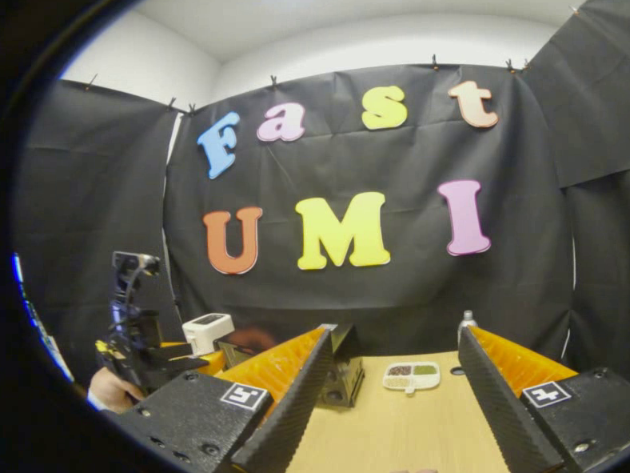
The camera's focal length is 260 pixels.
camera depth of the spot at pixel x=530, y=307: 0.722 m
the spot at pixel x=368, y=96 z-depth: 1.082 m
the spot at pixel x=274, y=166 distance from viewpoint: 1.108 m
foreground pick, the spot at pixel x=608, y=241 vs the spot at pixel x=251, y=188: the spot at pixel x=608, y=241
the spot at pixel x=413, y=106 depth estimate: 1.017 m
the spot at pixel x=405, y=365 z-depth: 0.673 m
